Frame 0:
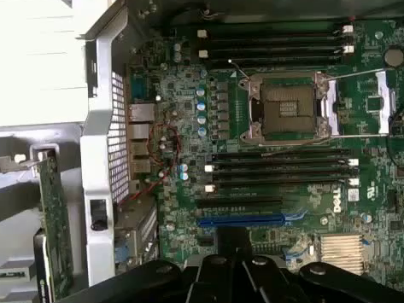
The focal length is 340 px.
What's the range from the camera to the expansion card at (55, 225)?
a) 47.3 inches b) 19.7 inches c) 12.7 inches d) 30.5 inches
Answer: c) 12.7 inches
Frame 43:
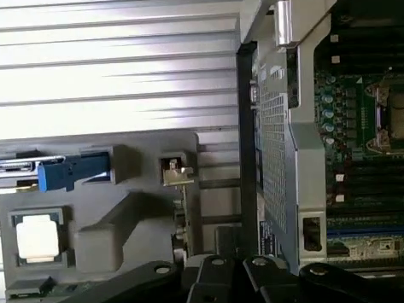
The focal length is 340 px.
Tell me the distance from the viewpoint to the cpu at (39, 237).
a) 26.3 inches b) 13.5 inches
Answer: b) 13.5 inches
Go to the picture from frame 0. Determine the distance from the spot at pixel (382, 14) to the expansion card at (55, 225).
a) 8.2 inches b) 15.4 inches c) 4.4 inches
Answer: b) 15.4 inches
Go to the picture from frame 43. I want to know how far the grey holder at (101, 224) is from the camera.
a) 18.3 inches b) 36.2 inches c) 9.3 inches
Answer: c) 9.3 inches
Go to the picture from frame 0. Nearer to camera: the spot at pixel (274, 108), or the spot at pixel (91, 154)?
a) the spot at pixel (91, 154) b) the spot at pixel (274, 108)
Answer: a) the spot at pixel (91, 154)
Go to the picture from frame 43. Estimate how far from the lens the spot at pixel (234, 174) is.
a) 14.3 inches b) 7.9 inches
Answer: a) 14.3 inches
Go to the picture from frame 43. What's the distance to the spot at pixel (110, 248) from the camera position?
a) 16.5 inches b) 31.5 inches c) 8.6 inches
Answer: c) 8.6 inches
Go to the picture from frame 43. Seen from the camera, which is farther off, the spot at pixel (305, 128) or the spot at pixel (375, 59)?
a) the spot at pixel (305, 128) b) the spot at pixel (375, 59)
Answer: b) the spot at pixel (375, 59)
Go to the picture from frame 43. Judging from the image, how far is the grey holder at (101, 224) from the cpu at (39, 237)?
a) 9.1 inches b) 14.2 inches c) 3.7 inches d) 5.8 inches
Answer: d) 5.8 inches
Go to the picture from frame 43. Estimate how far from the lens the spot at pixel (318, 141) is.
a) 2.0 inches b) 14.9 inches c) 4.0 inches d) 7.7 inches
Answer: d) 7.7 inches
